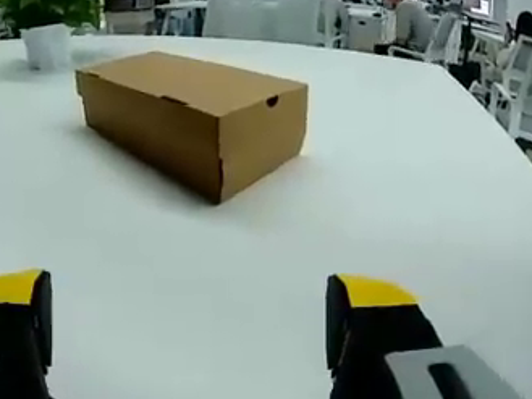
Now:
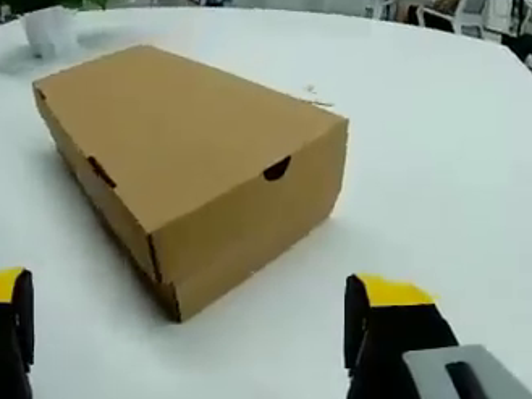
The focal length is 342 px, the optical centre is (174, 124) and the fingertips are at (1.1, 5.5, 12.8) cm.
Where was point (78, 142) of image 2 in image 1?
[146, 92]
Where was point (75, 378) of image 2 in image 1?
[133, 243]
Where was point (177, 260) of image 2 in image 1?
[228, 143]
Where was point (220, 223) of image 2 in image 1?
[247, 125]
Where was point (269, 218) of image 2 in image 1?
[268, 134]
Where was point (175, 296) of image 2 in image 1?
[221, 173]
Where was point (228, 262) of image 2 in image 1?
[248, 161]
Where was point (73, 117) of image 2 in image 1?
[131, 83]
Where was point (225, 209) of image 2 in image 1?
[250, 117]
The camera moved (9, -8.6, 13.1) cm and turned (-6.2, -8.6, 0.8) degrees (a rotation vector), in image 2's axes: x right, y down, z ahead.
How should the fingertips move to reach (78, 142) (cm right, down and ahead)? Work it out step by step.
Same point in image 1: (146, 92)
Lens distortion: small
With the camera's turn undone = (146, 92) rotated by (6.2, 8.6, -0.8) degrees = (197, 54)
Disparity in x = 197 − 78 = 119 px
Pixels from centre = 197 − 174 = 23 px
Depth = (focal length × move right − pixels from centre × move ahead) ÷ disparity = (342 × 9 − 23 × 13.1) ÷ 119 = (3078 − 301.3) ÷ 119 = 2776.7 ÷ 119 = 23.3 cm
Right of the camera ≈ -6.8 cm
Down from the camera ≈ 1.3 cm
From the fingertips = (right, down, depth) − fingertips = (-6.8, 1.3, 23.3) − (1.1, 5.5, 12.8) = (-7.9, -4.2, 10.5) cm
Would closing now pinch that exact spot? no
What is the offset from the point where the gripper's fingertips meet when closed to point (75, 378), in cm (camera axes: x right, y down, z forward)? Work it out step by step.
Same point in image 1: (133, 243)
Lens distortion: too large to triangulate
Depth ≈ 16.3 cm
Right of the camera ≈ -6.2 cm
Down from the camera ≈ 15.9 cm
From the fingertips = (right, down, depth) − fingertips = (-6.2, 15.9, 16.3) − (1.1, 5.5, 12.8) = (-7.3, 10.4, 3.5) cm
Would closing now pinch that exact spot? no
